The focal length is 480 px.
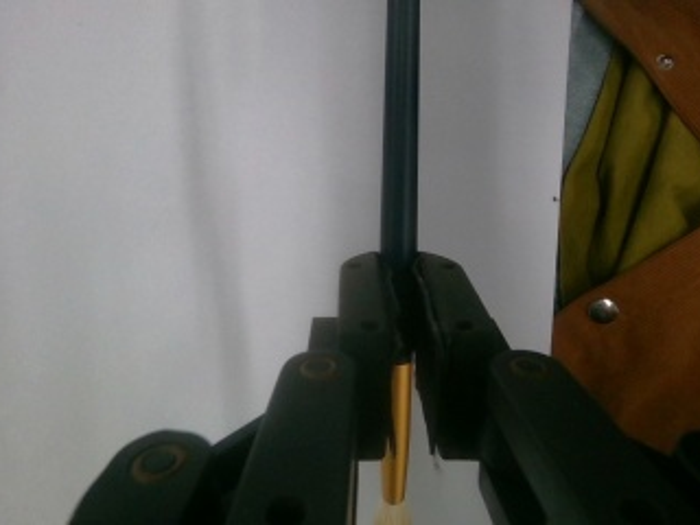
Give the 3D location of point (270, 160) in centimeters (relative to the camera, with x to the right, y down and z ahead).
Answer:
(-2.9, -3.6, 17.0)

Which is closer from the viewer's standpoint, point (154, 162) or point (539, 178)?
point (154, 162)

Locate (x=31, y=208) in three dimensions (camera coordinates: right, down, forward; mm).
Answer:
(-106, -18, 158)

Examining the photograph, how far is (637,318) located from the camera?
242 mm

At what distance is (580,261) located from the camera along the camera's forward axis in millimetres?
267

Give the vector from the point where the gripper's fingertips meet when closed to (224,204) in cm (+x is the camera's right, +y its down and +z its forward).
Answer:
(-5.5, -2.8, 5.5)

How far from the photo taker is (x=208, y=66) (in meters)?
0.165

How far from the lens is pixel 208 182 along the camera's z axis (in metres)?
0.167

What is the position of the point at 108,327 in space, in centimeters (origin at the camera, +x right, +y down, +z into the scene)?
(-8.3, 2.2, 16.3)

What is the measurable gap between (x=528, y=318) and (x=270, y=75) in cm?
13.5

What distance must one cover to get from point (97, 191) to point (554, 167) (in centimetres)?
17.0

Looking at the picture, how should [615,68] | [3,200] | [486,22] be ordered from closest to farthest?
[3,200] → [486,22] → [615,68]

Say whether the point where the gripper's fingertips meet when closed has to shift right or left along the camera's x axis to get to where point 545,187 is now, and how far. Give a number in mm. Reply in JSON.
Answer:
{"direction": "right", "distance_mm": 67}

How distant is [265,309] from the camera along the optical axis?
0.172 m

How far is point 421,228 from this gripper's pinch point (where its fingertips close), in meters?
0.071

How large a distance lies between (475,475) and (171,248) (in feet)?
0.478

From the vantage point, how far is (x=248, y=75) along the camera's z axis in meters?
0.168

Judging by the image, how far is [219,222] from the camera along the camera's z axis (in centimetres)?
16.8

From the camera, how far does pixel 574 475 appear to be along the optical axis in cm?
4.4

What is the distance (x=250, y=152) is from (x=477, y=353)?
126 millimetres

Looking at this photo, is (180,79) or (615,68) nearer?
(180,79)

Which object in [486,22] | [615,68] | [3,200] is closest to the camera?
[3,200]

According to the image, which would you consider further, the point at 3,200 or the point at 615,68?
the point at 615,68

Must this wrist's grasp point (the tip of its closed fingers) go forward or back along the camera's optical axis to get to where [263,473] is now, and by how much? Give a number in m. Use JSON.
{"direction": "back", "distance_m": 0.065}

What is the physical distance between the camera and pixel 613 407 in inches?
10.23
